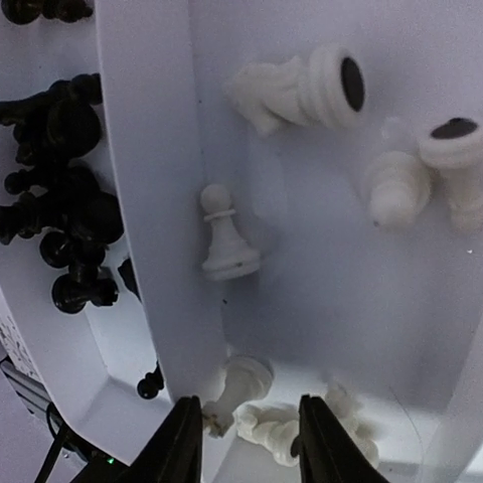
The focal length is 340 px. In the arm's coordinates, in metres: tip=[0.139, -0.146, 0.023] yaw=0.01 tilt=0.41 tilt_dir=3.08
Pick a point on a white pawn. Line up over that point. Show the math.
White pawn: at (233, 259)
Going straight down, the gripper lands at: (267, 381)
Gap right in the picture ≈ -0.011 m
Gap up in the picture ≈ 0.044 m
Picture right, in the arm's axes = (cos(yaw), sin(yaw)) = (cos(0.01), sin(0.01)) = (1.000, 0.010)
Picture up, in the arm's axes = (-sin(yaw), cos(yaw)) = (-0.010, 1.000)
Move = gap right × picture right + gap up × picture up = -0.011 × (1.000, 0.010) + 0.044 × (-0.010, 1.000) = (-0.011, 0.044) m
Goal = tip + move = (0.139, -0.146) + (-0.011, 0.044) = (0.128, -0.102) m
Length of the move = √((-0.011)² + 0.044²) = 0.045 m
Lined up before moving (within 0.02 m)? 0.045 ≥ 0.02, so no
